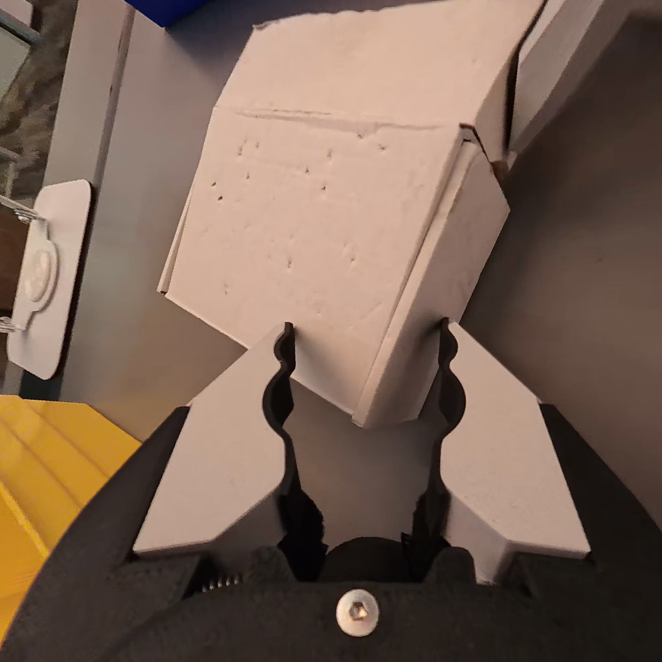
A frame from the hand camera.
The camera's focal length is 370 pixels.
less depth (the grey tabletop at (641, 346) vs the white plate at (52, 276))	the grey tabletop
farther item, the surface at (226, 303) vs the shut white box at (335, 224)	the surface at (226, 303)
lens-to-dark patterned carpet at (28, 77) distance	3426 millimetres
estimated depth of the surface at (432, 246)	124 millimetres
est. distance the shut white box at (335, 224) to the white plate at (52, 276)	444 millimetres
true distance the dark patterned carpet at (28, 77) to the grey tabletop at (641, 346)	4591 millimetres
